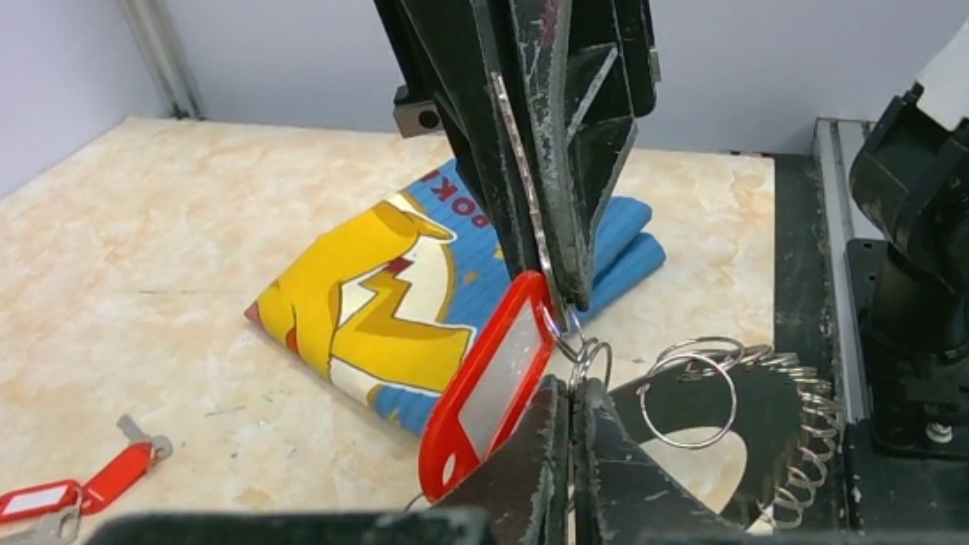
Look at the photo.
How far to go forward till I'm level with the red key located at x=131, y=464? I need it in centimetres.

Approximately 9.8 cm.

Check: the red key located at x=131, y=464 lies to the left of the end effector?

Yep.

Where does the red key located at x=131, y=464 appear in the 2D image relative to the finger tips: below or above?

Below.

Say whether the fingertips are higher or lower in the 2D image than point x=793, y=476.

Higher.

